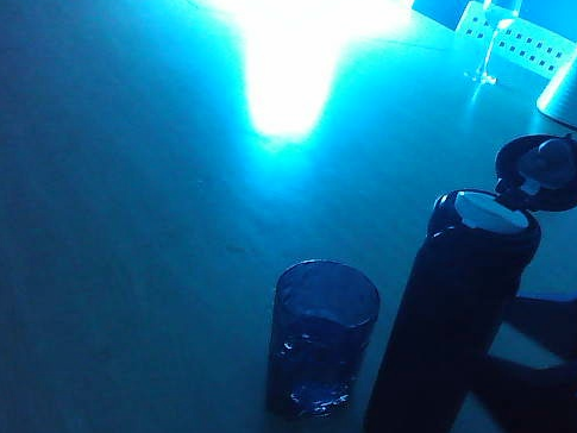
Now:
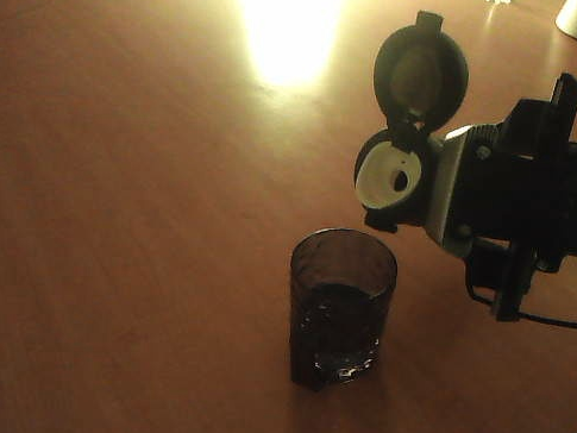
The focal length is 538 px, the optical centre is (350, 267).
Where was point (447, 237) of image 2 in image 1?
moved
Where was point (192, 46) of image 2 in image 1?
[192, 92]
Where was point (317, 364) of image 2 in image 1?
[292, 395]
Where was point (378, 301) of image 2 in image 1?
[360, 332]
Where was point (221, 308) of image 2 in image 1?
[200, 334]
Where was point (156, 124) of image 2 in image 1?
[151, 157]
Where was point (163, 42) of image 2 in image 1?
[165, 85]
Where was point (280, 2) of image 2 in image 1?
[280, 62]
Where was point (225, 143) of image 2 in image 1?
[217, 180]
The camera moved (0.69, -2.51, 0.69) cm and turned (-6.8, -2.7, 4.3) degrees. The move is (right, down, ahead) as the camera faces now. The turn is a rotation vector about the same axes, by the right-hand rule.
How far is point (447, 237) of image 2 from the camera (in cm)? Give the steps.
Match in image 1: it moved, so can't triangulate
Estimated depth ≈ 32.3 cm
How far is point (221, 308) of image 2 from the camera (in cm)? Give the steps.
Match in image 1: (200, 334)
Lens distortion: small
Without the rotation = (200, 334) rotated by (6.8, 2.7, -4.3) degrees = (231, 279)
Disparity in y = 279 - 308 = -29 px
Pixels from centre = 279 - 267 = 12 px
Depth = (focal length * move down - pixels from centre * move ahead) / disparity = (538 * (-2.51) - 12 * 0.69) / (-29) = (-1350.38 - 8.28) / (-29) = -1358.66 / (-29) = 46.9 cm
